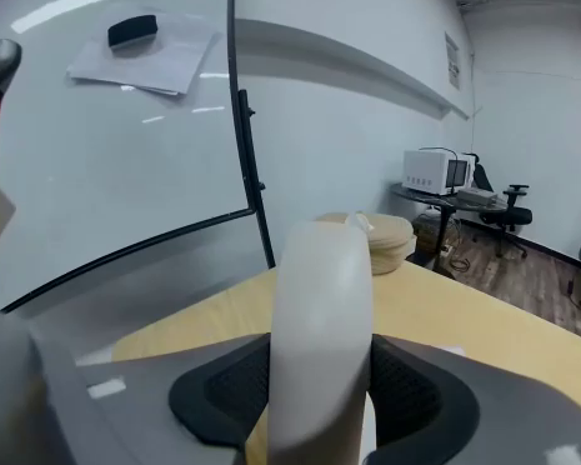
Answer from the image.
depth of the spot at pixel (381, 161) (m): 1.153
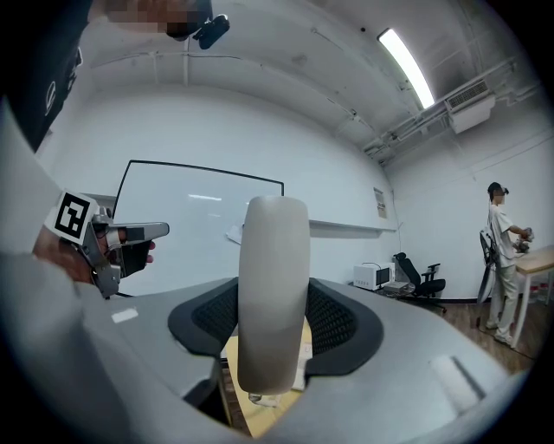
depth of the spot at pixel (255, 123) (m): 1.340
